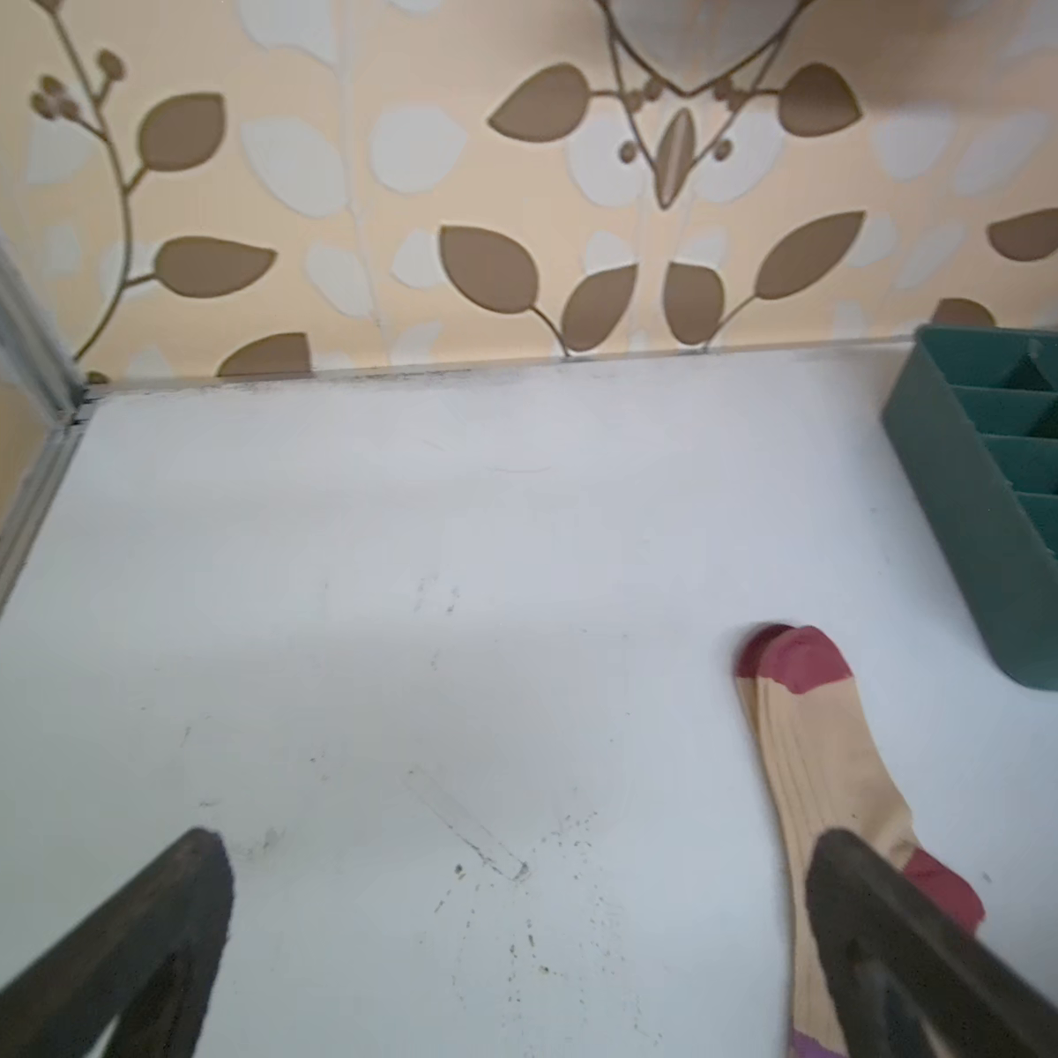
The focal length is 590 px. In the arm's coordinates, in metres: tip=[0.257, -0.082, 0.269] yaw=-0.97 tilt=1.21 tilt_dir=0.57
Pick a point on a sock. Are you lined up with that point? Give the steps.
Sock: pixel (831, 787)
Going straight down, the gripper lands at: (482, 1032)
Offset right in the picture ≈ 0.211 m
Offset up in the picture ≈ 0.108 m
Picture right, in the arm's axes = (cos(yaw), sin(yaw)) = (cos(-0.97), sin(-0.97)) = (0.565, -0.825)
Picture up, in the arm's axes = (-sin(yaw), cos(yaw)) = (0.825, 0.565)
Move = offset right × picture right + offset up × picture up = 0.211 × (0.565, -0.825) + 0.108 × (0.825, 0.565) = (0.208, -0.113) m
Target = tip + move = (0.257, -0.082) + (0.208, -0.113) = (0.465, -0.195) m
Length of the move = √(0.208² + (-0.113)²) = 0.237 m
Lined up (within 0.02 m)? 0.237 ≥ 0.02, so no
